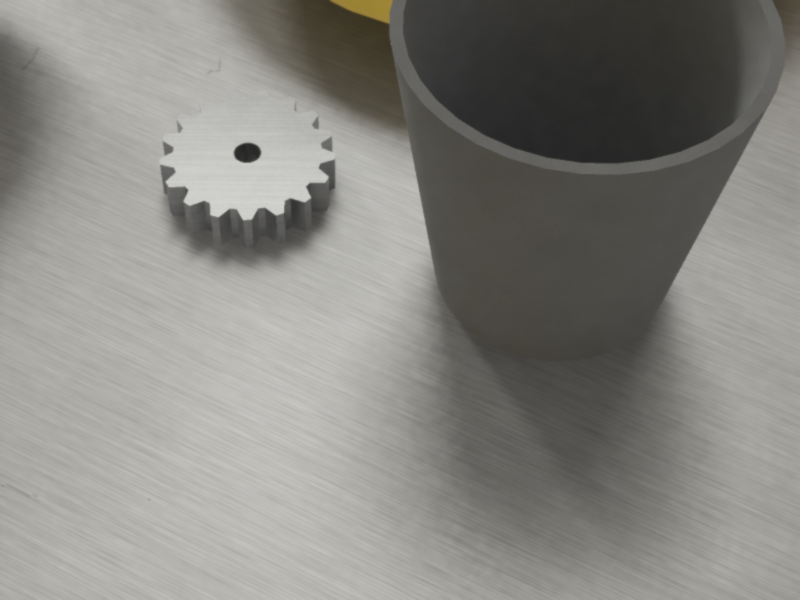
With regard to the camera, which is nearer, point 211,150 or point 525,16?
point 525,16

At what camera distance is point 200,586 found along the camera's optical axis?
35.4 centimetres

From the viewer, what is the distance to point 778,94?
17.77 inches

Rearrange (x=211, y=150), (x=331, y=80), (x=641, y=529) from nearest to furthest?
(x=641, y=529) → (x=211, y=150) → (x=331, y=80)

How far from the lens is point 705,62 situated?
375 millimetres

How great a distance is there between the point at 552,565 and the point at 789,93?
0.169m

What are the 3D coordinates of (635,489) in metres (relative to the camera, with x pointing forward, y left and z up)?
(0.372, -0.055, -0.045)

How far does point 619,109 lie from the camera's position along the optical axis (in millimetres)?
404

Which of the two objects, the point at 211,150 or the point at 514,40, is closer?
the point at 514,40

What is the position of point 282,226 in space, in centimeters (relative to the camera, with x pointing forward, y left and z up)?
(41.0, 3.0, 1.9)

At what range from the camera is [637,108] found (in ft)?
1.312

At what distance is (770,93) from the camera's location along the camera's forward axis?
0.334 meters

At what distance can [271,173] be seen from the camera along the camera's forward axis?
414 millimetres

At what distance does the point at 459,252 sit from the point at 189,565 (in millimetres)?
95

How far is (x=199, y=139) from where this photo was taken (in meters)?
0.421

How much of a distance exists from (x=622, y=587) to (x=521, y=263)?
3.01 inches

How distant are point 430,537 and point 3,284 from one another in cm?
13.0

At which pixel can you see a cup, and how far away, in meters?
[579,100], 0.406 meters
